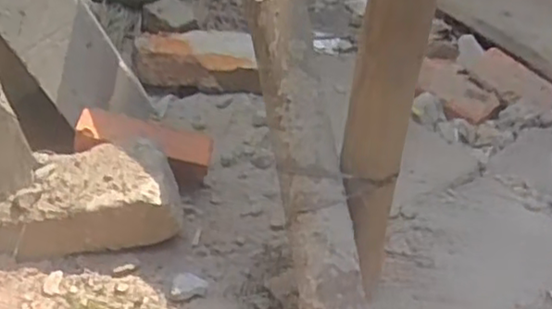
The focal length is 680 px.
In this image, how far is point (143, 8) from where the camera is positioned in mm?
1206

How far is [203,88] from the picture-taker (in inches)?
40.14

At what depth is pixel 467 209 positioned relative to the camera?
83.4 cm

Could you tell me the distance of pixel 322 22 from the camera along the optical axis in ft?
4.187

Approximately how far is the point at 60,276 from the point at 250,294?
0.203m

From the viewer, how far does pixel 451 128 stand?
1007 millimetres

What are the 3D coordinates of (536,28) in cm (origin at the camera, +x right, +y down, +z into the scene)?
(46.7, -22.7, 122.6)

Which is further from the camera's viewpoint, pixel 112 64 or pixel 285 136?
pixel 112 64

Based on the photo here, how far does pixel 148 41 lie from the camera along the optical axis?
1063 mm

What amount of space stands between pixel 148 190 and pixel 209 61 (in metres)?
0.371

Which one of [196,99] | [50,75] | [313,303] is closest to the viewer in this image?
[313,303]

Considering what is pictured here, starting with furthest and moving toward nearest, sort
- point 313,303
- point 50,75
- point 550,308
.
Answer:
1. point 50,75
2. point 550,308
3. point 313,303

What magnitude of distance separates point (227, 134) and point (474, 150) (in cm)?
35.1

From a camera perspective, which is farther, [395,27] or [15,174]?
[15,174]

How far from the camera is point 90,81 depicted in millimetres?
839

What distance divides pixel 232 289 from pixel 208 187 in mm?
170

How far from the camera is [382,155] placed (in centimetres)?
58.7

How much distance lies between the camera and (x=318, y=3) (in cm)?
132.8

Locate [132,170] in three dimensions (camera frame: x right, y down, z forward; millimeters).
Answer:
(-150, 17, 717)

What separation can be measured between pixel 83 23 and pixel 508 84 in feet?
2.153

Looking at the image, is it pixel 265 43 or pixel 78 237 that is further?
pixel 78 237

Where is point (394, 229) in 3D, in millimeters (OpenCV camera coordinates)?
(138, 88, 799)

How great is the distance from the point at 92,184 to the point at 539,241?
1.688ft
